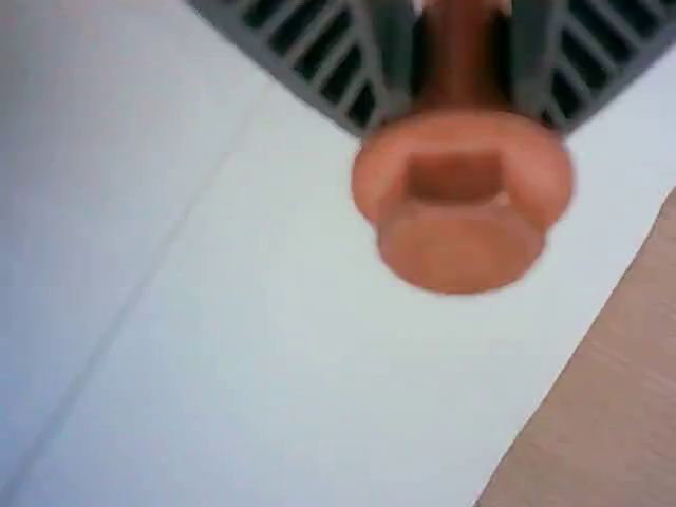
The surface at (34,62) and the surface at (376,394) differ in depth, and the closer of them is the surface at (376,394).
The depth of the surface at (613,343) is 250 mm.
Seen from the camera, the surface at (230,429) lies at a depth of 258 mm.
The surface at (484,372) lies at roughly 252 mm from the camera.
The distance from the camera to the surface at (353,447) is 250 mm.
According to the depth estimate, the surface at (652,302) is 251 mm from the camera.
